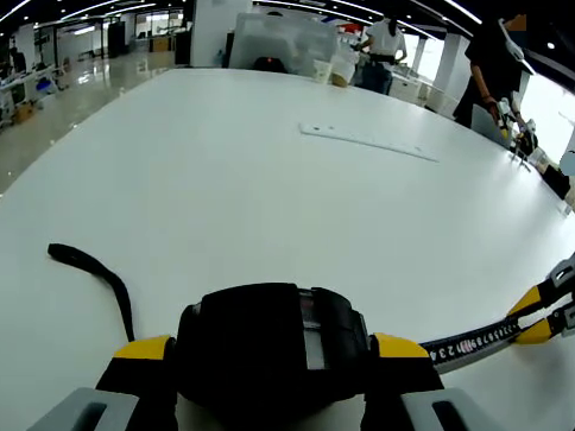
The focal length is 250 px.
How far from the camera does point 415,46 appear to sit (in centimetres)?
465.1

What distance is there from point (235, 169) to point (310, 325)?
0.252 metres

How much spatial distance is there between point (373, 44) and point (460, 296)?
2947 mm

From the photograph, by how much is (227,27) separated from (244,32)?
413.1cm

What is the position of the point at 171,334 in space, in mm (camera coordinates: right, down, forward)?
(-77, 79, 141)

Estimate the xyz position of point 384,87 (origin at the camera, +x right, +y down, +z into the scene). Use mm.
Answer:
(1106, -1456, 2427)

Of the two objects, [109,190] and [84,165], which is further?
[84,165]

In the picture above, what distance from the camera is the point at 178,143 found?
0.334 m

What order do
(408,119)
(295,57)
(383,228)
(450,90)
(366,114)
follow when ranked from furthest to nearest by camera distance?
(450,90) → (295,57) → (408,119) → (366,114) → (383,228)

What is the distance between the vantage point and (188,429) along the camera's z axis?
3.77 inches

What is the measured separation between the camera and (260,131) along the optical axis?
39.9 centimetres

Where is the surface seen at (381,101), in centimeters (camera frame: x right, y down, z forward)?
(36.1, -43.4, 83.6)

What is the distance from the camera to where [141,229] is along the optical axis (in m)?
0.205

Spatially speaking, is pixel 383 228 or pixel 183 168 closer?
pixel 383 228

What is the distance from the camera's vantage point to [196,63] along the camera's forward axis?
13.324 ft

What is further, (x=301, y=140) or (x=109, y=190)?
(x=301, y=140)

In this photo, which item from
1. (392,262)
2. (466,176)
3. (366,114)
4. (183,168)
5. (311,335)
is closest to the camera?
(311,335)

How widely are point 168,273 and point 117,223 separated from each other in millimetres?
86

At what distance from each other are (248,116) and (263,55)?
0.675 meters

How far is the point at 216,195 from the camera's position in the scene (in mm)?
257

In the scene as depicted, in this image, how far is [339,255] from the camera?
22.2 centimetres

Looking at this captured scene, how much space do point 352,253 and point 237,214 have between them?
116mm

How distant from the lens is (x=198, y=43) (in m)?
3.798
